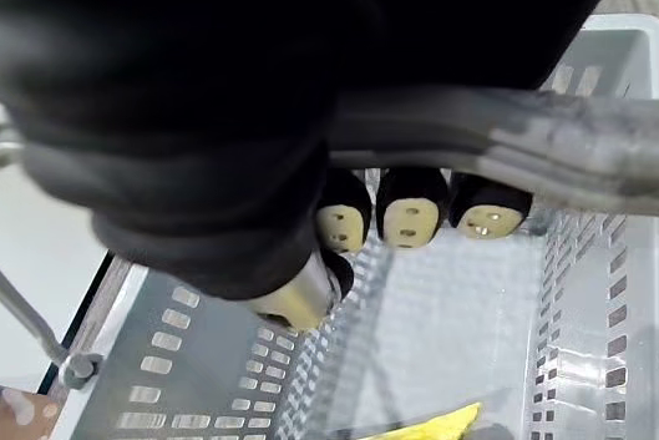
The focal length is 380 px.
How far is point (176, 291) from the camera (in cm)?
24.1
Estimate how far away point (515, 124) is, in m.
0.065
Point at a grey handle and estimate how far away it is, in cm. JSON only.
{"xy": [638, 157], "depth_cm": 6.0}
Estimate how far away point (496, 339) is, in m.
0.348
